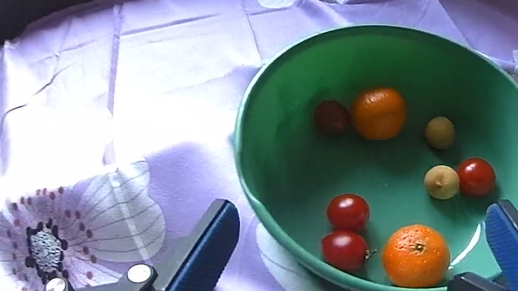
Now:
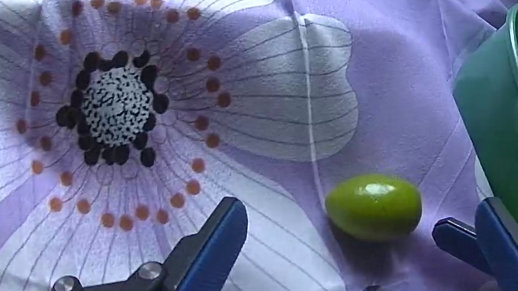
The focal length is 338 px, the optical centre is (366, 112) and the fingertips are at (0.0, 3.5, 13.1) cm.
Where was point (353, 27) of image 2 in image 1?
[150, 155]
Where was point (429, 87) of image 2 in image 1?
[211, 177]
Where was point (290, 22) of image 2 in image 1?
[106, 173]
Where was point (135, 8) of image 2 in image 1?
[37, 197]
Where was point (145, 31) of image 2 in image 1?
[45, 208]
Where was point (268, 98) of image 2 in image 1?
[108, 226]
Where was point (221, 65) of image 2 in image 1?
[81, 214]
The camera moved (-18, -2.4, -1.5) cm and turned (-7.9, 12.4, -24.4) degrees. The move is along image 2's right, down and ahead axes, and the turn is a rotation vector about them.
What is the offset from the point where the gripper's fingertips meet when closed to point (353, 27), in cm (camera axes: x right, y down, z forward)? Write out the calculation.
Match in image 1: (150, 155)
Lens distortion: too large to triangulate
Estimated depth ≈ 17.9 cm
Right of the camera = (x − centre x) × depth / focal length = (353 − 366) × 17.9 / 338 = -0.7 cm
Down from the camera = (y − centre y) × depth / focal length = (27 − 112) × 17.9 / 338 = -4.5 cm
From the fingertips = (right, down, depth) − fingertips = (-0.7, -4.5, 17.9) − (0.0, 3.5, 13.1) = (-0.7, -8.0, 4.8) cm
Would the fingertips close on that exact spot? no
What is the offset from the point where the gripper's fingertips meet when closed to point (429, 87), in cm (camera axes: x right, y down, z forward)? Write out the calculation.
Match in image 1: (211, 177)
Lens distortion: noticeable, but triangulation still works here
Corrected for the turn = (211, 177) rotated by (7.9, -12.4, 24.4) degrees = (108, 41)
Disparity in x = 108 − 429 = -321 px
Pixels from centre = 108 − 366 = -258 px
Depth = (focal length × move right − pixels from centre × move ahead) / disparity = (338 × (-18) − (-258) × (-1.5)) / (-321) = (-6084 − 387) / (-321) = -6471 / (-321) = 20.2 cm
Right of the camera = (x − centre x) × depth / focal length = (429 − 366) × 20.2 / 338 = 3.8 cm
Down from the camera = (y − centre y) × depth / focal length = (87 − 112) × 20.2 / 338 = -1.5 cm
From the fingertips = (right, down, depth) − fingertips = (3.8, -1.5, 20.2) − (0.0, 3.5, 13.1) = (3.8, -5.0, 7.1) cm
Would the fingertips close on that exact spot? no
